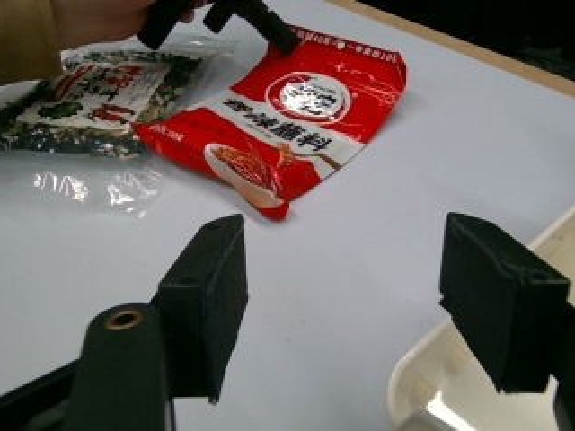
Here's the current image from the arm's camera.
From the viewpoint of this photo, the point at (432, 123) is 34.3 cm away.
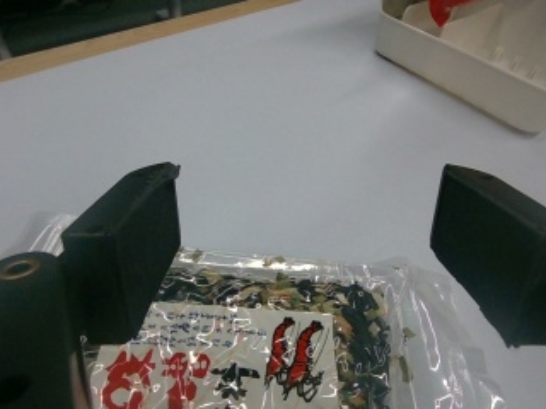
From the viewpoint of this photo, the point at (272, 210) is 26.9 cm away.
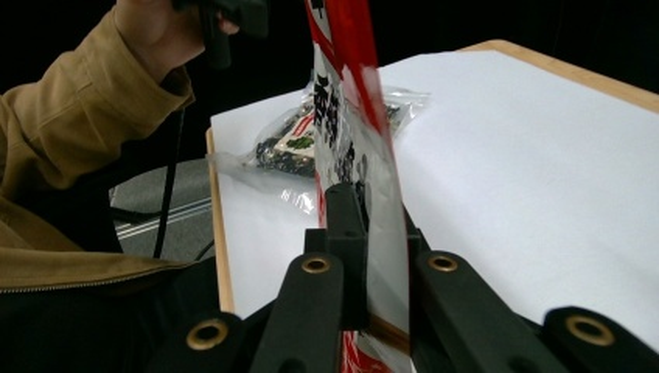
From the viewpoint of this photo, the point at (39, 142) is 37.8 cm away.
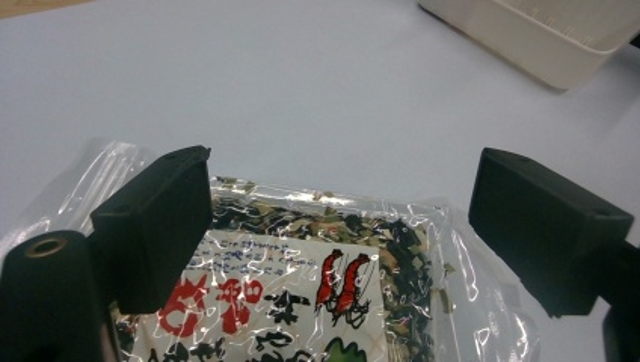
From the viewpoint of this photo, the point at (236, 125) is 25.0 cm away.
